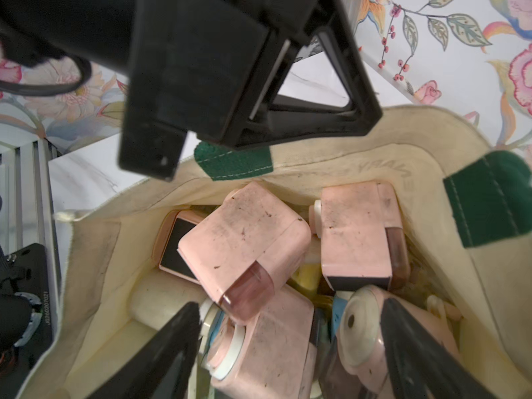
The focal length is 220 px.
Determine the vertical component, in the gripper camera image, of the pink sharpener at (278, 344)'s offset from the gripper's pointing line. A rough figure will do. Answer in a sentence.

Jog 3 inches down.

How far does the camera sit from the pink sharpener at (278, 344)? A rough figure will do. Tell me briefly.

Somewhere near 7 inches.

